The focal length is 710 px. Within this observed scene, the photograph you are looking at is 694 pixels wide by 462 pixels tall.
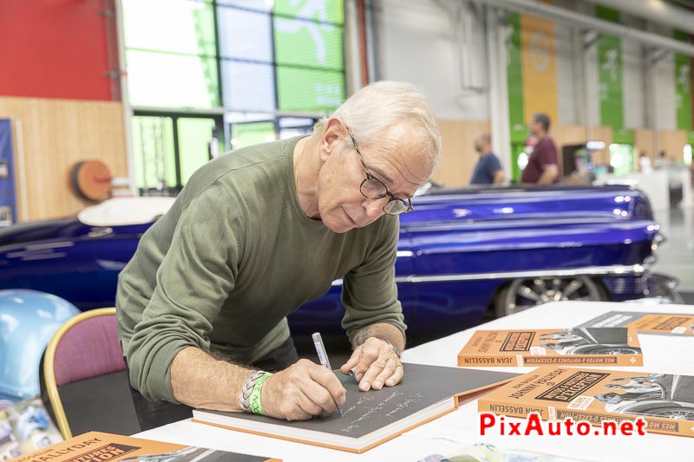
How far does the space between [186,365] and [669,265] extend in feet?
22.6

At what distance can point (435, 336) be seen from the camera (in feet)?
13.8

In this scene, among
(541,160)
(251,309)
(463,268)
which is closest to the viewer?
(251,309)

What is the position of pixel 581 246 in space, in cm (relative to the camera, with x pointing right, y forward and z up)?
(131, 396, -9)

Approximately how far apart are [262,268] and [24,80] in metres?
8.18

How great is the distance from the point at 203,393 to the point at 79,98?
870 centimetres

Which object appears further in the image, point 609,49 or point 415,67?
point 609,49

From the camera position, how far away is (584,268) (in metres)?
3.96

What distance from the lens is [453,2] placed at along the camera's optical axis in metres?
15.0

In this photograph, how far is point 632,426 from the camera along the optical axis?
0.99 m

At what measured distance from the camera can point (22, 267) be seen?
3748mm

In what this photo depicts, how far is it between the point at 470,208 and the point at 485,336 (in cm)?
256

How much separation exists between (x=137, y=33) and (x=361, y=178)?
366 inches

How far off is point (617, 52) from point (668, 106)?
3.89 metres

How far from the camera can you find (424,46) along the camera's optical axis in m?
14.4

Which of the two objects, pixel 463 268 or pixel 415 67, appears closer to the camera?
pixel 463 268

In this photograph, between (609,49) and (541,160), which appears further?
(609,49)

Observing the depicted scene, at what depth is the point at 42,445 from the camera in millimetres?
1669

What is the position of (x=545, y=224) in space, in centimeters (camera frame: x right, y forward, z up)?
(113, 406, 4)

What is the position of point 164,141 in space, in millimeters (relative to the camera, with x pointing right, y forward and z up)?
(-2605, 10125, 1274)

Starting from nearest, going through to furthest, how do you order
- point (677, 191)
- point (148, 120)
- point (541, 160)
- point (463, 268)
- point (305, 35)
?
1. point (463, 268)
2. point (541, 160)
3. point (148, 120)
4. point (305, 35)
5. point (677, 191)

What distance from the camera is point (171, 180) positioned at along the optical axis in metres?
10.2

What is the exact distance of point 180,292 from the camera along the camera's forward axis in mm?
1387
